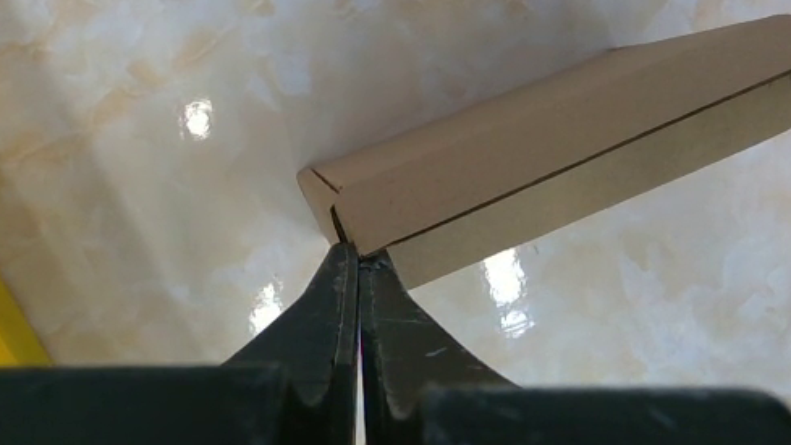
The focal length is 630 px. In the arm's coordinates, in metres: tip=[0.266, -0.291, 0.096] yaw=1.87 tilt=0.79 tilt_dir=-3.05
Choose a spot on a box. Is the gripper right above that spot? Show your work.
Box: at (500, 173)
Spot straight below the gripper: (318, 211)
Gap right in the image ≈ 0.030 m
Gap up in the image ≈ 0.021 m
Image right, in the arm's axes = (cos(yaw), sin(yaw)) = (cos(1.87), sin(1.87)) = (-0.295, 0.956)
Image up, in the arm's axes = (-sin(yaw), cos(yaw)) = (-0.956, -0.295)
Move = gap right * image right + gap up * image up = 0.030 * (-0.295, 0.956) + 0.021 * (-0.956, -0.295) = (-0.029, 0.022) m
Target = tip + move = (0.266, -0.291) + (-0.029, 0.022) = (0.237, -0.269) m
Distance to move = sqrt((-0.029)^2 + 0.022^2) = 0.036 m
Lined up (within 0.02 m)? 0.036 >= 0.02, so no
